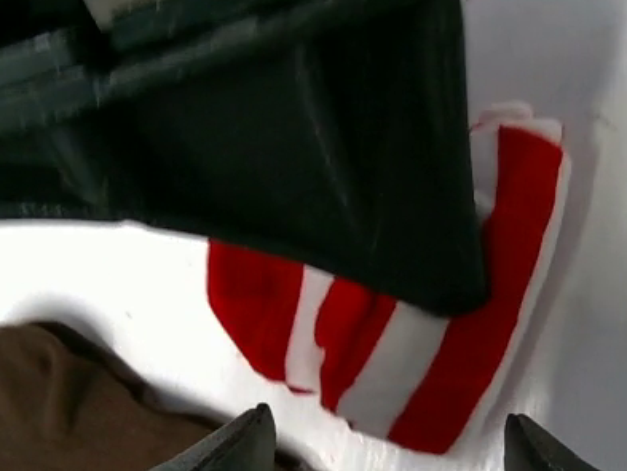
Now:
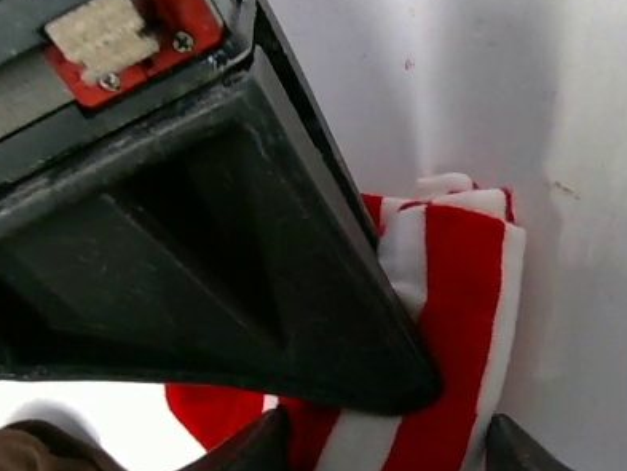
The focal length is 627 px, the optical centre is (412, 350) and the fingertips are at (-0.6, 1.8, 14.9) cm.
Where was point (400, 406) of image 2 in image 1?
[452, 307]
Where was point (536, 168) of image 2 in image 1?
[586, 101]
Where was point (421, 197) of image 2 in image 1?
[489, 120]
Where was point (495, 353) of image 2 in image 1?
[539, 267]
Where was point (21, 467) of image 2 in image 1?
[34, 364]
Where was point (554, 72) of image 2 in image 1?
[611, 10]
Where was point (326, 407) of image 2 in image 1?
[385, 300]
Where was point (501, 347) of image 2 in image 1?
[544, 262]
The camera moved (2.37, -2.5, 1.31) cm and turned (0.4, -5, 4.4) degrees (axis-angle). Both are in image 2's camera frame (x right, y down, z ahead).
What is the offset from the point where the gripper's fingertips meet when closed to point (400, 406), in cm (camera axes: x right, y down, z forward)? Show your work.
Same point in image 1: (452, 307)
Lens distortion: small
Without the rotation = (452, 307) rotated by (-0.4, 5, -4.4) degrees = (504, 306)
Parallax in x = 504 - 400 = 104 px
Pixels from centre = 504 - 412 = 92 px
Depth = (focal length * move right - pixels from centre * move ahead) / parallax = (627 * 2.37 - 92 * 1.31) / 104 = (1485.99 - 120.52) / 104 = 1365.47 / 104 = 13.1 cm
Right of the camera = (x - centre x) * depth / focal length = (400 - 412) * 13.1 / 627 = -0.3 cm
Down from the camera = (y - centre y) * depth / focal length = (406 - 350) * 13.1 / 627 = 1.2 cm
From the fingertips = (right, down, depth) - fingertips = (-0.3, 1.2, 13.1) - (-0.6, 1.8, 14.9) = (0.3, -0.6, -1.8) cm
Is that point where the fingertips would close? maybe
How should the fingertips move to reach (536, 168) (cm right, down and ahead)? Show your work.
Same point in image 1: (586, 101)
Lens distortion: small
Without the rotation = (586, 101) rotated by (-0.4, 5, -4.4) degrees = (626, 84)
Parallax in x = 626 - 536 = 90 px
Pixels from centre = 626 - 412 = 214 px
Depth = (focal length * move right - pixels from centre * move ahead) / parallax = (627 * 2.37 - 214 * 1.31) / 90 = (1485.99 - 280.34) / 90 = 1205.65 / 90 = 13.4 cm
Right of the camera = (x - centre x) * depth / focal length = (536 - 412) * 13.4 / 627 = 2.7 cm
Down from the camera = (y - centre y) * depth / focal length = (168 - 350) * 13.4 / 627 = -3.9 cm
From the fingertips = (right, down, depth) - fingertips = (2.7, -3.9, 13.4) - (-0.6, 1.8, 14.9) = (3.3, -5.7, -1.5) cm
Is that point where the fingertips would close? no
